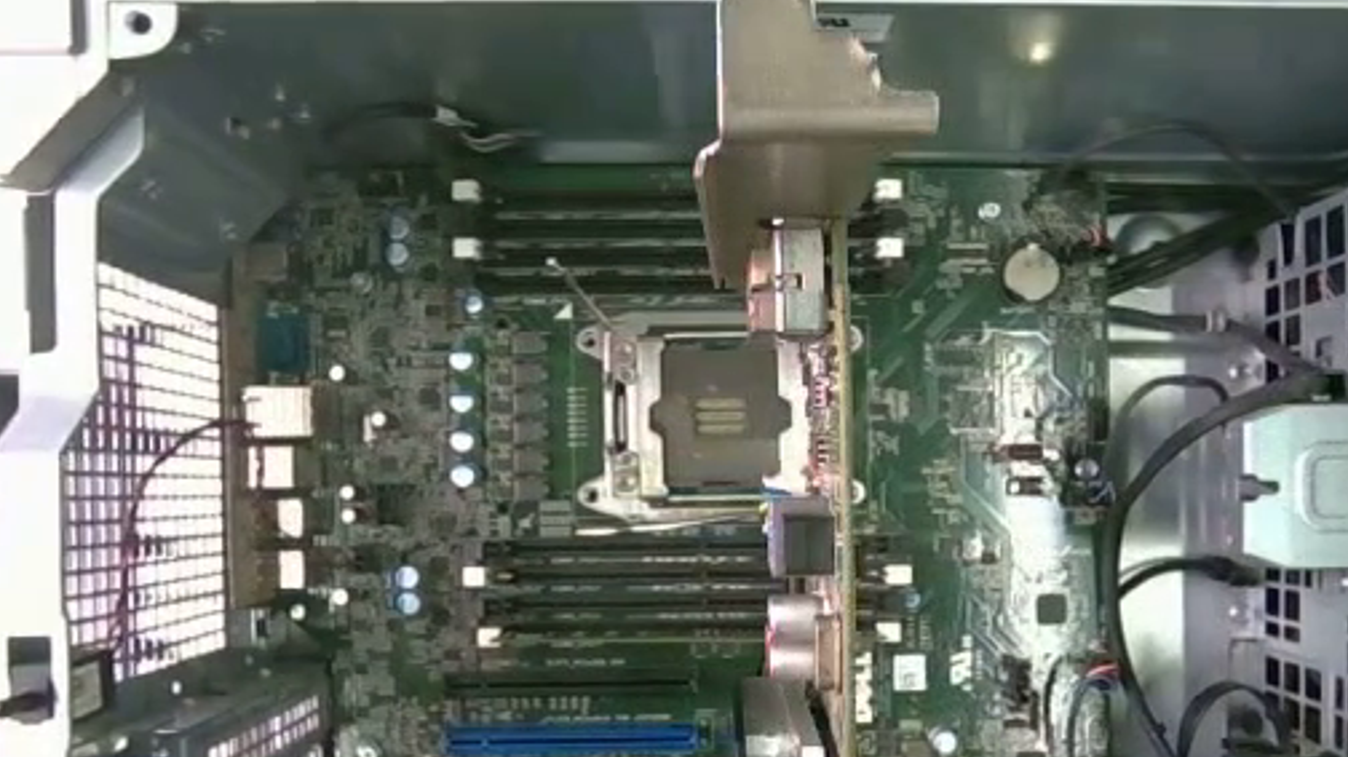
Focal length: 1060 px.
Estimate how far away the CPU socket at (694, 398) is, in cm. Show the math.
Actual size ≈ 7.5 cm
Endpoints: (694, 311), (694, 520)
Size in pixels = 520 - 311 = 209 px
Distance = focal length * actual size / size in pixels = 1060 * 7.5 / 209 = 38.0 cm
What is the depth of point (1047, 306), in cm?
38.7
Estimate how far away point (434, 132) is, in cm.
34.3
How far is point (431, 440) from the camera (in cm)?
38.0
